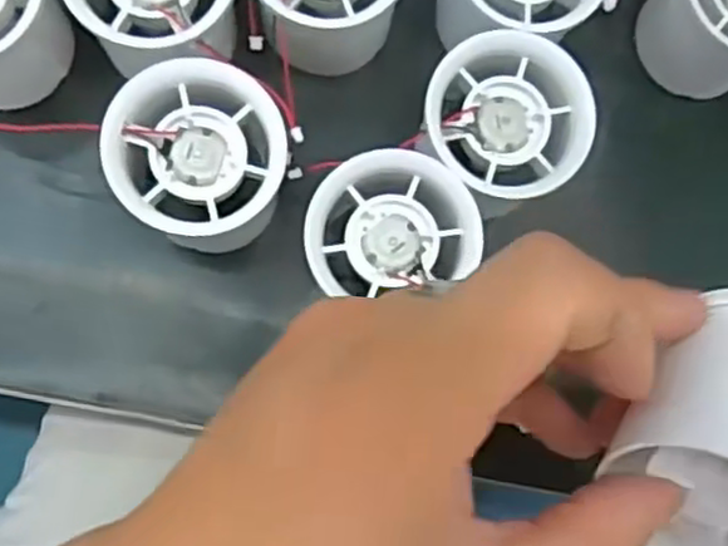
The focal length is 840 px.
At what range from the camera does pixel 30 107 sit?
1.060ft

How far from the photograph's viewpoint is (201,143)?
0.928ft

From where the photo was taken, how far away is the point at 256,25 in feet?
0.97

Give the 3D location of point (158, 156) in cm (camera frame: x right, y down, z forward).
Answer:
(-6.6, -3.7, 28.0)

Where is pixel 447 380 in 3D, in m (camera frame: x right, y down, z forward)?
(0.015, 0.020, 0.150)

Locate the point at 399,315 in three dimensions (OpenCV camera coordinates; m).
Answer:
(0.007, 0.008, 0.156)

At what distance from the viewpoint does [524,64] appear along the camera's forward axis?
0.29m

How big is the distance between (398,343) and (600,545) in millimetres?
63

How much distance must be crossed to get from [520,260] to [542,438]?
0.252ft

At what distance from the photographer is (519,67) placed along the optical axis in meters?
0.29

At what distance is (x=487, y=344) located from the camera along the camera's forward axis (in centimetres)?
14.9

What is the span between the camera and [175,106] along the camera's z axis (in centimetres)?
28.2

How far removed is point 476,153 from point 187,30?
0.10 m

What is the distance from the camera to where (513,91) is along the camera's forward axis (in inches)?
11.40

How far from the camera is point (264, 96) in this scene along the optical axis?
279 millimetres
